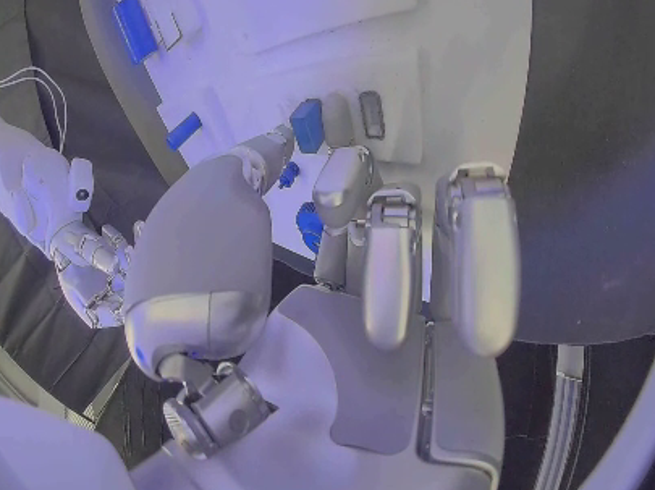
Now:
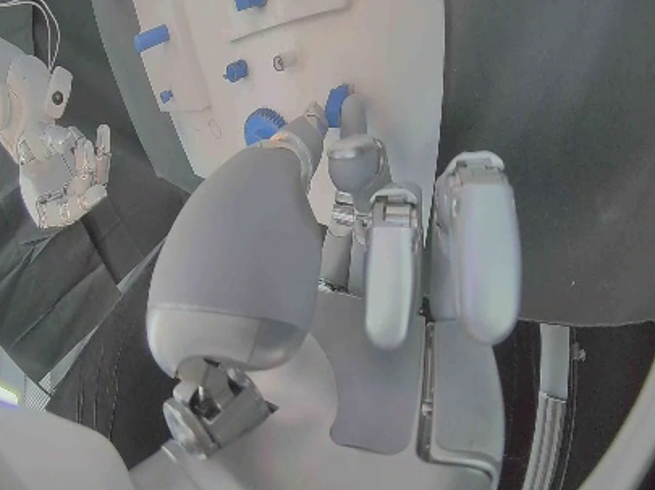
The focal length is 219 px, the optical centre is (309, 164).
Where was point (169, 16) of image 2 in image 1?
[199, 105]
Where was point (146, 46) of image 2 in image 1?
[181, 143]
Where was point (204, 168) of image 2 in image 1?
hidden
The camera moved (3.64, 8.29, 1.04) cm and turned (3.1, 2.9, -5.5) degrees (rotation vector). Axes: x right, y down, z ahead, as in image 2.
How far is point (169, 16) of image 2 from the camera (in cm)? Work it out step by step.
In image 1: (199, 105)
Lens distortion: too large to triangulate
Depth by eye ≈ 19.3 cm
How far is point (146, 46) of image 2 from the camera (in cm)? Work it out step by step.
In image 1: (181, 143)
Lens distortion: too large to triangulate
Depth by eye ≈ 18.5 cm
